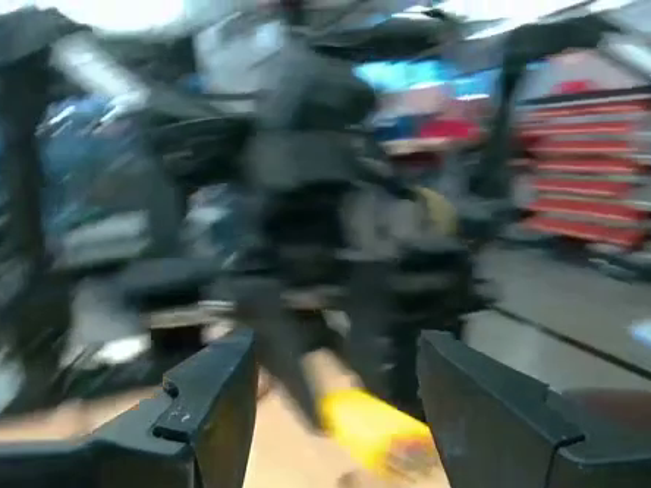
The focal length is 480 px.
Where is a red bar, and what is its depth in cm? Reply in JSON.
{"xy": [623, 236], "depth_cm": 320.5}
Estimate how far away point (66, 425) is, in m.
0.516
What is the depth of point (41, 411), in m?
0.548
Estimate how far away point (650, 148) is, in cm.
296.7
